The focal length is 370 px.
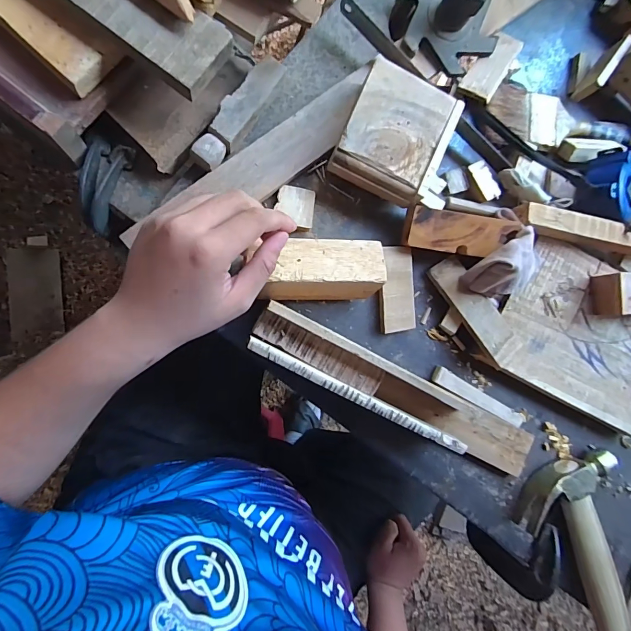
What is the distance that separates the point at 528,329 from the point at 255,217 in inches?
12.16

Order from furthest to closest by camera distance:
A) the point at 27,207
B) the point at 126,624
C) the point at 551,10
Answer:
the point at 27,207 → the point at 551,10 → the point at 126,624

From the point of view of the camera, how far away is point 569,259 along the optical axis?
0.412m

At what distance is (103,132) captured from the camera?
1.071ft

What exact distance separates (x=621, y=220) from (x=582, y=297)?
8.6cm

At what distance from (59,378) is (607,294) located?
0.503 m

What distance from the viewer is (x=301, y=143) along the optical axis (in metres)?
0.352

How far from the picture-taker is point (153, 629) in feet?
0.550

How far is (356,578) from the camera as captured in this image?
0.558 meters

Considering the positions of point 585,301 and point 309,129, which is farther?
point 585,301

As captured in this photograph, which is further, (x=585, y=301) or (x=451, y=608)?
(x=451, y=608)

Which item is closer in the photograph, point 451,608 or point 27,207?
point 27,207

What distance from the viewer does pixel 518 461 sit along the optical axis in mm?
405

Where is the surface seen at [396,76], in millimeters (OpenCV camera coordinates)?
(71, -213, 332)

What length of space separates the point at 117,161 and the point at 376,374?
0.991ft

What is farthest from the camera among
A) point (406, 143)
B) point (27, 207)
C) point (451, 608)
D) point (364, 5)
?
point (451, 608)

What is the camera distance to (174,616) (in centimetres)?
17.6

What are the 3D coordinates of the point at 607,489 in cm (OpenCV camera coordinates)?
(33.1, 19.7, 44.0)

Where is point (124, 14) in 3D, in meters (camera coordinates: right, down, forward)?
(-0.140, -0.221, 0.266)

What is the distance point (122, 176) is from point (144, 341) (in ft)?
0.588

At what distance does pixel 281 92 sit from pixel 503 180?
24.5cm

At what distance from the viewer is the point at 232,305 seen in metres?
0.266

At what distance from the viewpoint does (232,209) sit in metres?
0.250
